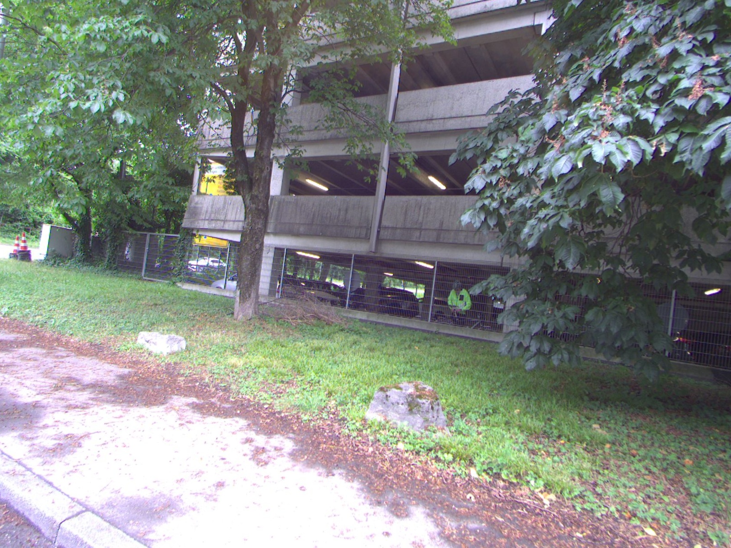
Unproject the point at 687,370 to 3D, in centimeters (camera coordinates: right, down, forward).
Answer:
(619, 179, 900)

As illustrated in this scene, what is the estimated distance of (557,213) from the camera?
138 inches

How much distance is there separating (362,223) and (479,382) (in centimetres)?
758

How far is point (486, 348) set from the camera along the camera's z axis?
30.7 ft

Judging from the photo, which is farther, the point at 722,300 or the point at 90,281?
the point at 722,300

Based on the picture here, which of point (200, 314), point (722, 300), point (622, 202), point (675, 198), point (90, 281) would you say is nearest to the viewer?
point (622, 202)

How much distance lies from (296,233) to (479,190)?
33.3 feet

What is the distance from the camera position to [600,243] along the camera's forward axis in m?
5.19

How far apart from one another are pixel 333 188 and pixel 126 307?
41.2 ft

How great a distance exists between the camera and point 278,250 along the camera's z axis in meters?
14.7

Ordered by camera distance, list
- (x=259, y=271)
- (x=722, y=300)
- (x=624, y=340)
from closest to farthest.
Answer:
(x=624, y=340) < (x=259, y=271) < (x=722, y=300)

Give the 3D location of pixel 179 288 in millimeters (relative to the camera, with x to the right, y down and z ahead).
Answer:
(-6764, 510, 16037)

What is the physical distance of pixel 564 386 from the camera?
247 inches

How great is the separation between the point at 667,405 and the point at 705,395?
1.20 meters

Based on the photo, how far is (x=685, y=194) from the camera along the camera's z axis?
3.62m

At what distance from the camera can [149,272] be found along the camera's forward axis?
810 inches

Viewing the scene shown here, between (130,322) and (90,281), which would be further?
(90,281)

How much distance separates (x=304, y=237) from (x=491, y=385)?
30.2 feet

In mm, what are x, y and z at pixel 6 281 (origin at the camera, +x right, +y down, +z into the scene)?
(-9353, 195, 11253)

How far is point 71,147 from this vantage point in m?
6.63

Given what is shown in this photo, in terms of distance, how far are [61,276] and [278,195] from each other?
7.41m

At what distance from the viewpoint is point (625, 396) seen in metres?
6.05

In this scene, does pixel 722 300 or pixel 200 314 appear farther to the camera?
pixel 722 300
